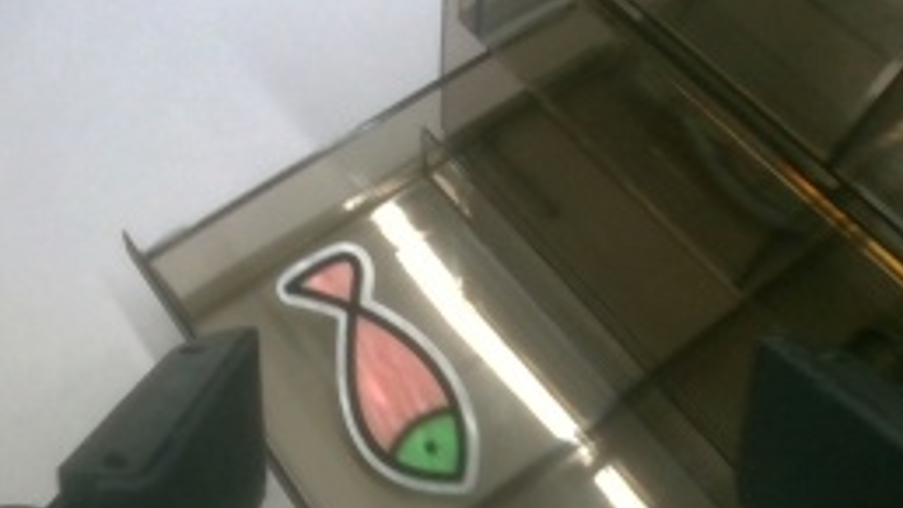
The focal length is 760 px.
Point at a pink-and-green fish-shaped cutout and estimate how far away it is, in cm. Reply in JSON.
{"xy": [404, 404], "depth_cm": 16.2}
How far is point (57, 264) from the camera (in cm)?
17.6
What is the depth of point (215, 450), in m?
0.079
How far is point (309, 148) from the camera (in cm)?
19.1
